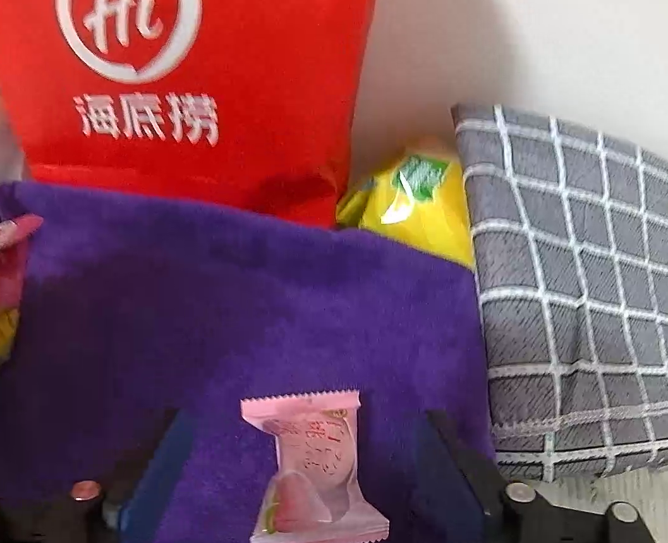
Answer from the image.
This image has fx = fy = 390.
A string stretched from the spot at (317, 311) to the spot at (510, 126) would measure 7 in.
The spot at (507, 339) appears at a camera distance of 7 in.
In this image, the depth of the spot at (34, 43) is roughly 6 in.
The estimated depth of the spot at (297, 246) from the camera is 8 in.
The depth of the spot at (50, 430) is 6 in.
